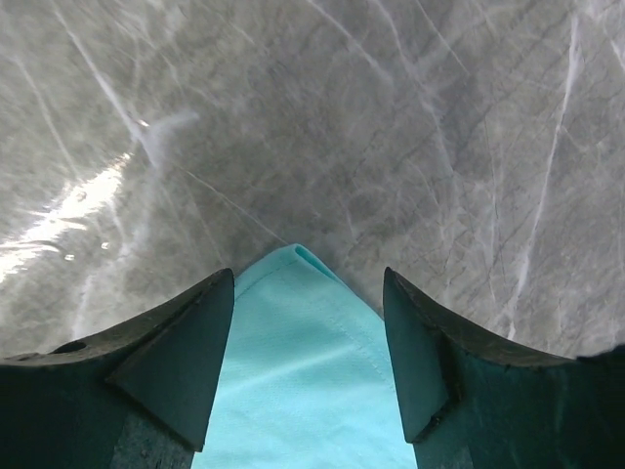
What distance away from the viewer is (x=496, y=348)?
0.075 meters

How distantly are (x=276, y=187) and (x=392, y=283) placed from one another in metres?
0.057

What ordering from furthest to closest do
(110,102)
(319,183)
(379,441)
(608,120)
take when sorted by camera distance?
(379,441) → (608,120) → (319,183) → (110,102)

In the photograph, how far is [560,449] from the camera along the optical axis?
0.143 feet

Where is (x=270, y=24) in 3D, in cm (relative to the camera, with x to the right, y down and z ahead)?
(-1.7, -7.0, 12.9)

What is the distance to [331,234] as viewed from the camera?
0.524ft

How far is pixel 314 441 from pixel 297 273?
0.318 feet

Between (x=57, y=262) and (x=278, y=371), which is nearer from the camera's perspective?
(x=57, y=262)

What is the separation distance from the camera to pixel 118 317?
0.151 meters

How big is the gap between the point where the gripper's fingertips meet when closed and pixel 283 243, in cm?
1.8

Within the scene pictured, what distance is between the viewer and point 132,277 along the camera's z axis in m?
0.147

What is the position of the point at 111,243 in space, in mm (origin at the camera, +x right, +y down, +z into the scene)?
(-77, 4, 141)

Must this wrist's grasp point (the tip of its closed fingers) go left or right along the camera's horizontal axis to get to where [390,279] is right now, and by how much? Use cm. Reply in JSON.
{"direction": "right", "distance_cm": 2.9}

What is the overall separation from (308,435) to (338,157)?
0.458 ft

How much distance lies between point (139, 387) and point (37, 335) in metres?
0.105

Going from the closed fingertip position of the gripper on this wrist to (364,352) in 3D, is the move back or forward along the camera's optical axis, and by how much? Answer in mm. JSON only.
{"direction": "forward", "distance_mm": 35}

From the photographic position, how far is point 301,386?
0.182 metres

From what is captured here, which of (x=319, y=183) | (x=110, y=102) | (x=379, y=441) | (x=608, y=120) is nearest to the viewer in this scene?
(x=110, y=102)

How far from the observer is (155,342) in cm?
8.1

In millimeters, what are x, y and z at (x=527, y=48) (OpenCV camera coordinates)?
(83, -74, 152)

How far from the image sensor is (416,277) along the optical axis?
0.579ft

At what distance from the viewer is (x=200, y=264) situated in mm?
151

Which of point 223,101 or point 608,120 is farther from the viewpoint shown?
point 608,120

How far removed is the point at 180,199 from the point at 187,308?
53 millimetres

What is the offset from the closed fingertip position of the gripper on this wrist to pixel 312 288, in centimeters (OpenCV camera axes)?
(0.2, 0.6, 1.7)

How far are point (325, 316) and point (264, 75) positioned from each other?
0.335ft

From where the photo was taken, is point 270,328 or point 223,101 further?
point 270,328
